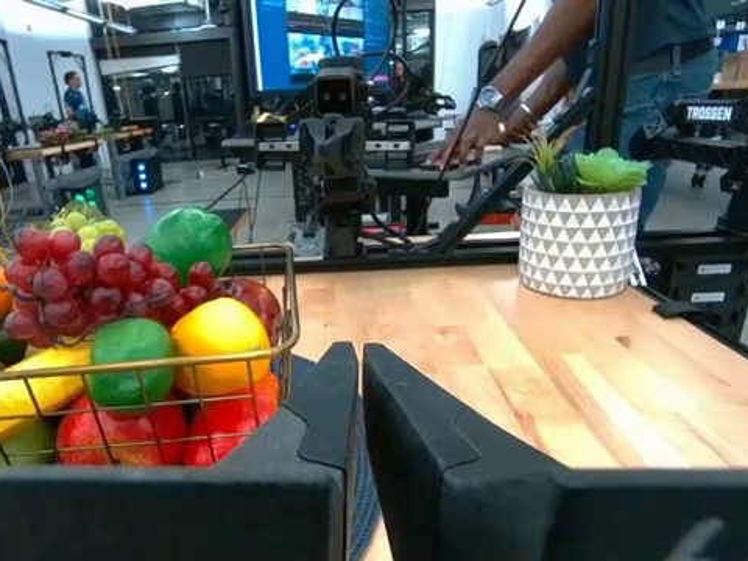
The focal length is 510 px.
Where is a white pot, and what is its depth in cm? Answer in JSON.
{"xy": [578, 226], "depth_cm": 57.6}
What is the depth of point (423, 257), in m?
0.75
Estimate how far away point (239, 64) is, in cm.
139.8
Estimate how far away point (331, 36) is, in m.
1.47
